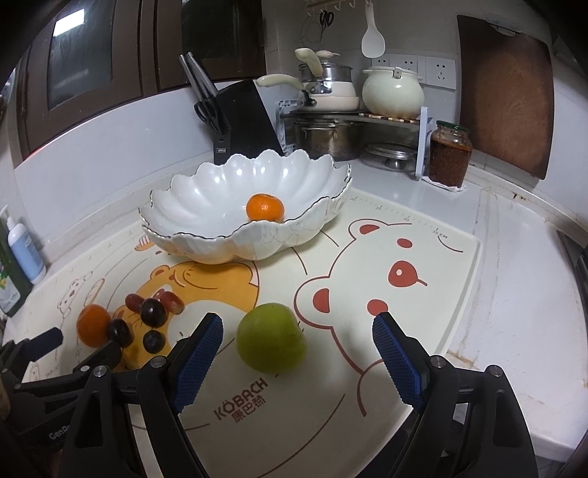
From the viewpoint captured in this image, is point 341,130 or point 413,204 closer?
point 413,204

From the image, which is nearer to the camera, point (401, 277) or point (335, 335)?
point (335, 335)

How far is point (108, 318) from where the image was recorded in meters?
0.16

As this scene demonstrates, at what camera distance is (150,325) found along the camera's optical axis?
0.17m

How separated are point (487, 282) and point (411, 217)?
156mm

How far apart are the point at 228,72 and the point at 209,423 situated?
0.77 m

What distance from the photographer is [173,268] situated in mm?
250

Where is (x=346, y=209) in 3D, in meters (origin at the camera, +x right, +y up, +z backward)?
(0.076, 0.067, -0.337)

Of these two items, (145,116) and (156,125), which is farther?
(156,125)

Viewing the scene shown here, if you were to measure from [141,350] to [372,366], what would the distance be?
19.9cm

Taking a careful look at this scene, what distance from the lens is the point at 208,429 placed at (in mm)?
110

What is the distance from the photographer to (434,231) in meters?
0.28

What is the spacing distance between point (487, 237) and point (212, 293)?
0.39 meters

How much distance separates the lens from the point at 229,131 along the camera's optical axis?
1.393ft

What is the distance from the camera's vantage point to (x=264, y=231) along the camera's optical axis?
0.18 metres

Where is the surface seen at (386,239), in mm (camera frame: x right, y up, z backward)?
(113, 17, -270)

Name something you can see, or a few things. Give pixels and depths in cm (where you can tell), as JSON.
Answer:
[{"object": "black knife block", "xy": [244, 117], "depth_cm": 42.6}, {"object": "smooth green apple-like fruit", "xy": [271, 338], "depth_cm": 12.7}, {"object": "white scalloped bowl", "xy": [206, 194], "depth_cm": 36.1}, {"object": "worktop", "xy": [515, 257]}]

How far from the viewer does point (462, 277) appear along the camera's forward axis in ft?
0.67
